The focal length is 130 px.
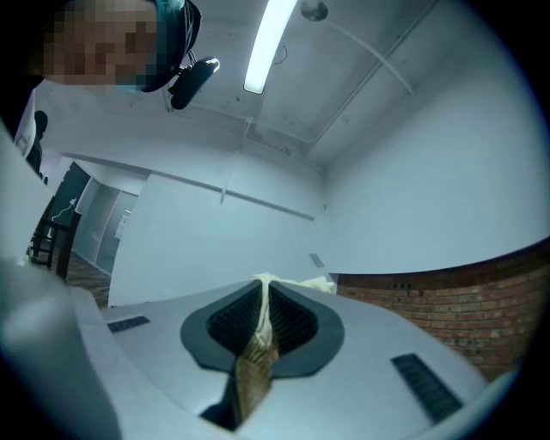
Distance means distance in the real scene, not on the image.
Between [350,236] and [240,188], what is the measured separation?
1310 mm

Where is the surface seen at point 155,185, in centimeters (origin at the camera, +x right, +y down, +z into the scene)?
(-129.9, -42.6, 116.9)

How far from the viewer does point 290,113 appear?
135.0 cm

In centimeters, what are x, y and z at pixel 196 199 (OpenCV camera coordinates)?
(-79.6, -24.5, 128.4)

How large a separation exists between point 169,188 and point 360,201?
2064mm

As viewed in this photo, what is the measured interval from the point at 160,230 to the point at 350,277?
2.047 metres

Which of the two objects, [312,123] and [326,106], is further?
[312,123]

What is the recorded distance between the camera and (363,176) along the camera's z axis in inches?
46.62

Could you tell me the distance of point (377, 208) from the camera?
3.206 feet

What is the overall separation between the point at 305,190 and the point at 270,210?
597mm

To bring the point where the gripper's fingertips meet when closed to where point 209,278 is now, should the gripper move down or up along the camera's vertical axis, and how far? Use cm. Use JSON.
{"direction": "down", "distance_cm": 48.0}

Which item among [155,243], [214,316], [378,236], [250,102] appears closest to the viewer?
[214,316]

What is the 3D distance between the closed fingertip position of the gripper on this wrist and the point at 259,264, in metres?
1.265

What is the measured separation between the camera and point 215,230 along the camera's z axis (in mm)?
1267

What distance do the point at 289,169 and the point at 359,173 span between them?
35.40 inches

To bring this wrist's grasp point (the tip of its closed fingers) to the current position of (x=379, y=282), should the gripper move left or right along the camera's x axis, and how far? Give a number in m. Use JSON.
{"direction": "right", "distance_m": 0.978}

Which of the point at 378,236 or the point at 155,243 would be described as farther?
the point at 155,243

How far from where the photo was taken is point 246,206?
1433mm

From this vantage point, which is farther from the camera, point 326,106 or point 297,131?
point 297,131

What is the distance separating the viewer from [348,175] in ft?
4.649

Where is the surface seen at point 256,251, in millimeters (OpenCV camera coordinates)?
(-143, 303, 1336)

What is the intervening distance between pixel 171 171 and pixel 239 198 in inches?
34.49

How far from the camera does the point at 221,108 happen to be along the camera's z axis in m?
1.462

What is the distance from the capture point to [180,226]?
1.167 metres

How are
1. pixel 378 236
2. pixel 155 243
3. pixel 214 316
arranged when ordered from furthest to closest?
pixel 155 243 > pixel 378 236 > pixel 214 316

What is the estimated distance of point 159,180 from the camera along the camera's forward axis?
1.192m

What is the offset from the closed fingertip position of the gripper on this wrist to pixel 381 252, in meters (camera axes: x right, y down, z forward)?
(0.917, 0.190, 0.747)
